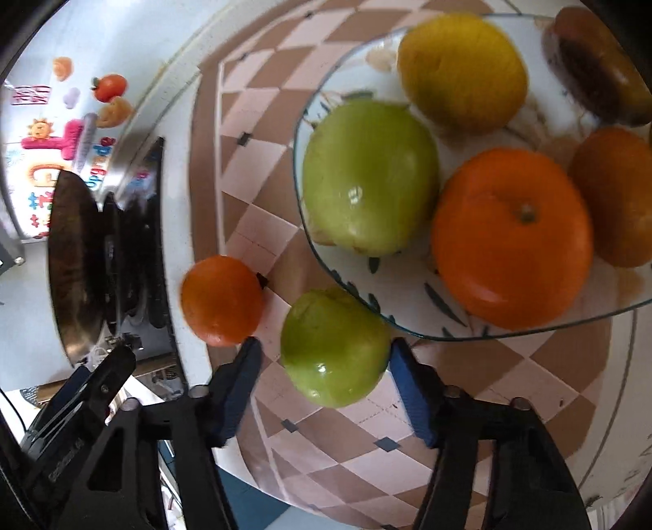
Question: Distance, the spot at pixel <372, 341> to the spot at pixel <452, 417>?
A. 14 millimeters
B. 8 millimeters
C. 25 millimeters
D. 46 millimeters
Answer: D

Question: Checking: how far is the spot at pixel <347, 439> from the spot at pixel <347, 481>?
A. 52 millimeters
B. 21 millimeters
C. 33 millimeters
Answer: A

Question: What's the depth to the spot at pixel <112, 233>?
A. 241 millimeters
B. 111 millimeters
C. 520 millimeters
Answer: A

